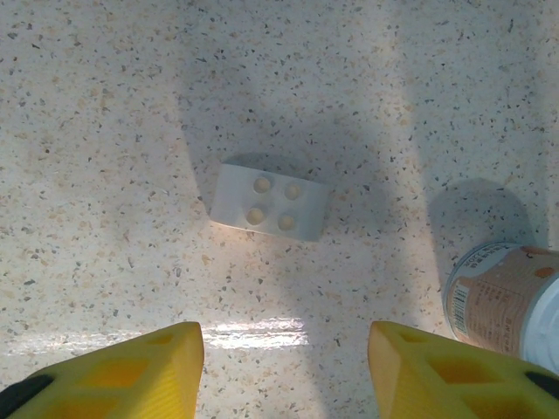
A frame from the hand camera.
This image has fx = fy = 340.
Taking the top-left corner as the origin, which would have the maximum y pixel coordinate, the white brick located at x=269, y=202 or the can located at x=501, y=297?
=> the can
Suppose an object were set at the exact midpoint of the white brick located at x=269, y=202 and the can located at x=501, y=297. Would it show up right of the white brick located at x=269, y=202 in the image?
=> yes
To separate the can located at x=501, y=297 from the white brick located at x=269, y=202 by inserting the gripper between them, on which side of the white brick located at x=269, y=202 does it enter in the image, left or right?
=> right
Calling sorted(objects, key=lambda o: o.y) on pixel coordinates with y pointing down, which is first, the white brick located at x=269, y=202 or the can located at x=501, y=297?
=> the white brick
